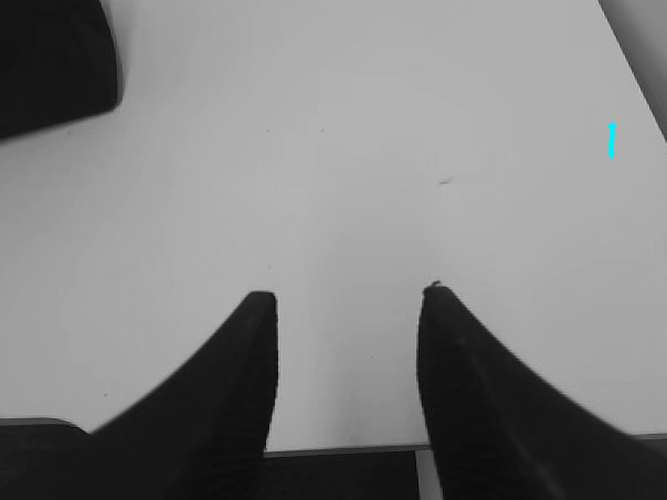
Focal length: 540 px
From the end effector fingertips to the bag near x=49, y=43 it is 0.34 metres.
